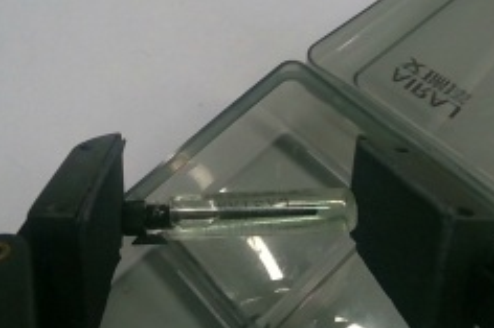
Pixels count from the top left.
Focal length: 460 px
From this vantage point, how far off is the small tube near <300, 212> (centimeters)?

Looks like 8.4 centimeters.

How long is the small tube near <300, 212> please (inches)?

It measures roughly 1.5 inches.

